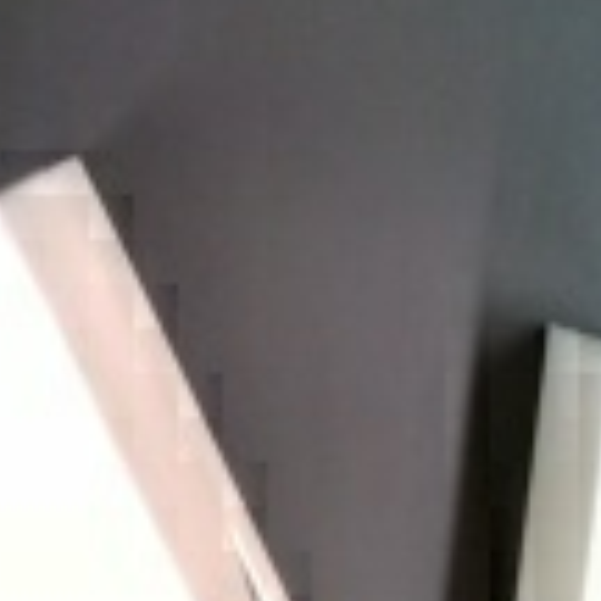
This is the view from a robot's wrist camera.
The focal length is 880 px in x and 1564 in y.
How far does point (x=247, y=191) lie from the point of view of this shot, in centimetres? 21.5 centimetres
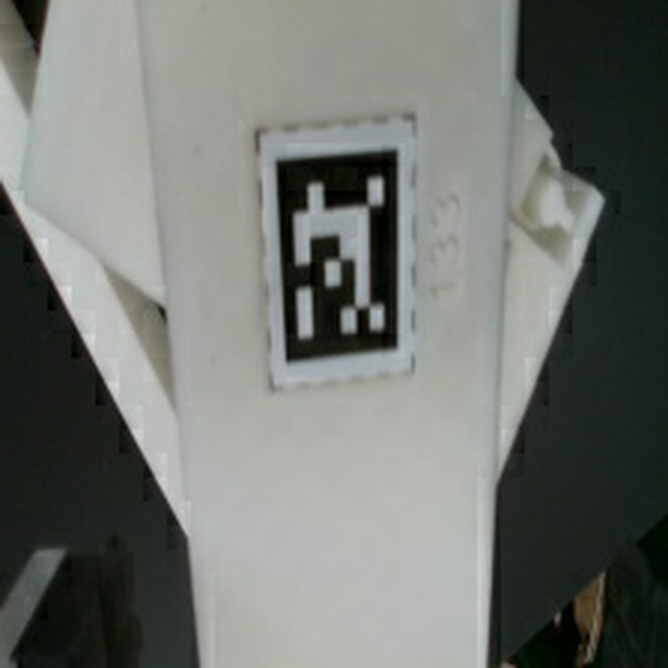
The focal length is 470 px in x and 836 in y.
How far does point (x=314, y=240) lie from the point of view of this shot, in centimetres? 7.7 centimetres
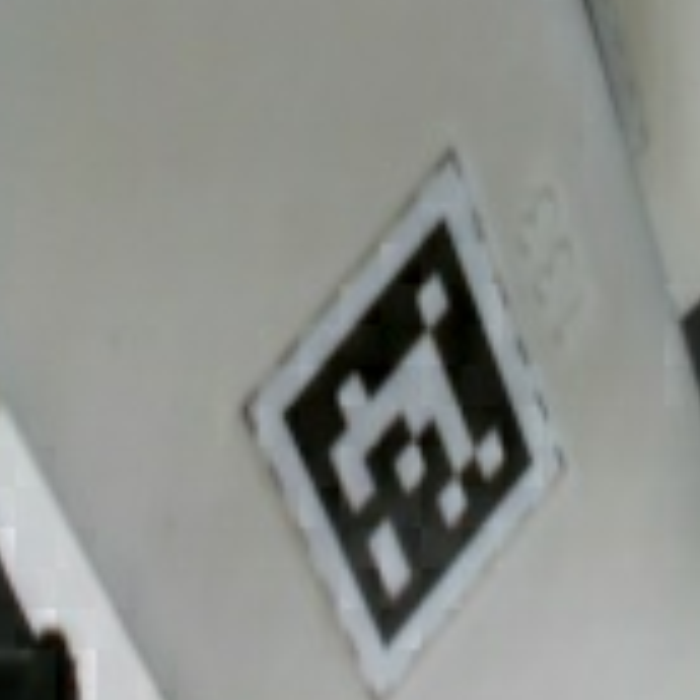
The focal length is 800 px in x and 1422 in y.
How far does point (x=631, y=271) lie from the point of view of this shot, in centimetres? 8.2 centimetres
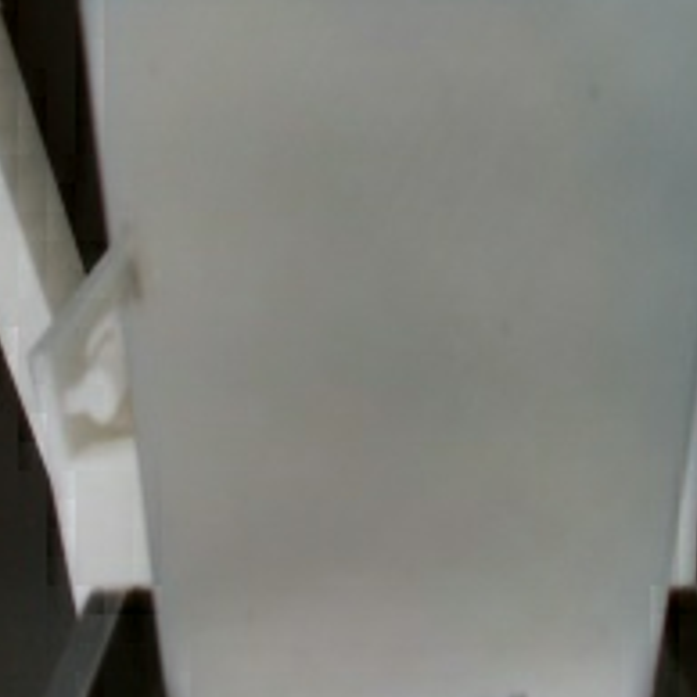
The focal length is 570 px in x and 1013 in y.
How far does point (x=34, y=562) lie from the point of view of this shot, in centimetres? 26.1 centimetres
